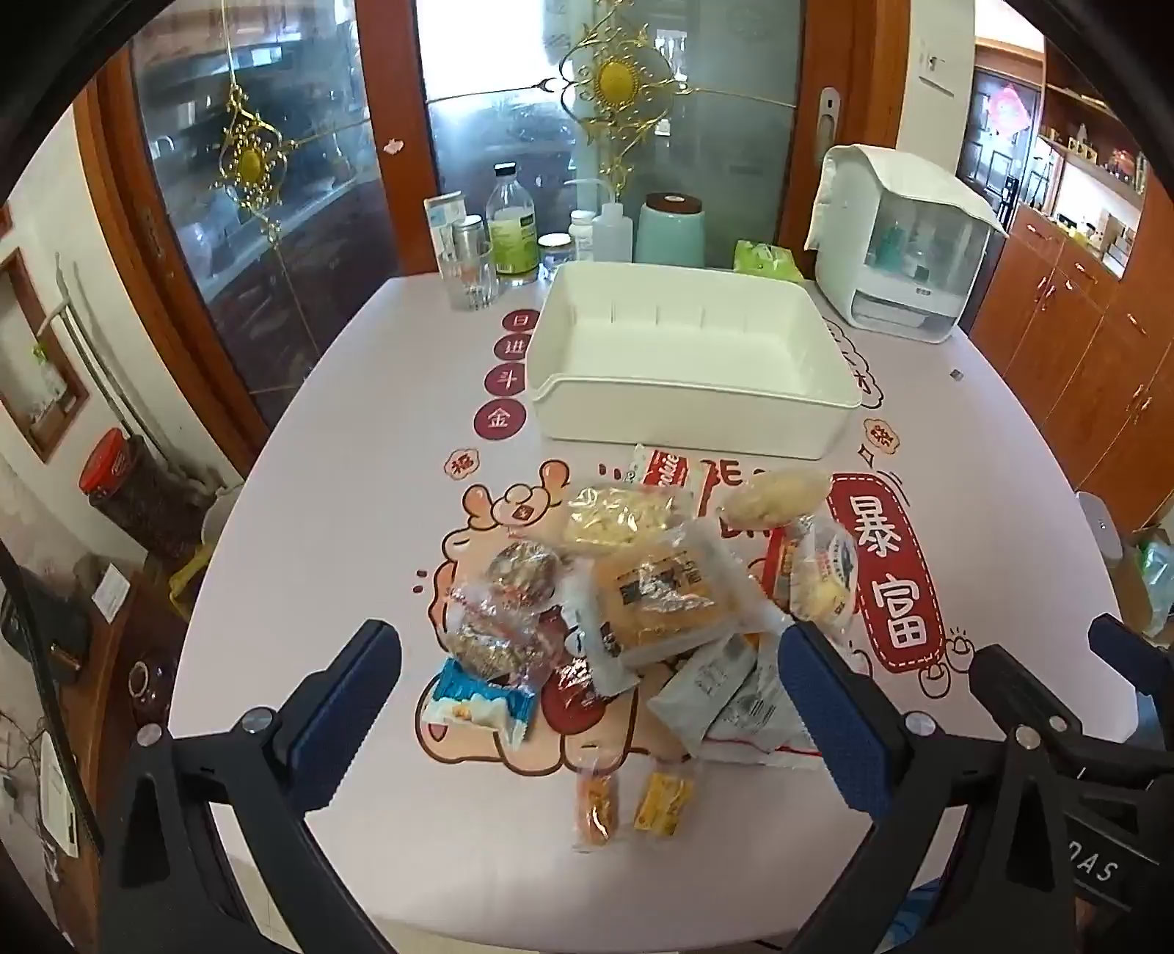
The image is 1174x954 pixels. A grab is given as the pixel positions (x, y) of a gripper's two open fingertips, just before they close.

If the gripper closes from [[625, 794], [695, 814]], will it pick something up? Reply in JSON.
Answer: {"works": true}

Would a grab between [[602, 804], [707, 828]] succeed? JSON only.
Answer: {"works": false, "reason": "blocked"}

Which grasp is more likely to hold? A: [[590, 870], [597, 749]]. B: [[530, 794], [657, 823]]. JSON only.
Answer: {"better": "A", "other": "blocked"}

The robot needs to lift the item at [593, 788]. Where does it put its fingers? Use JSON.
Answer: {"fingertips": [[595, 751], [597, 870]]}

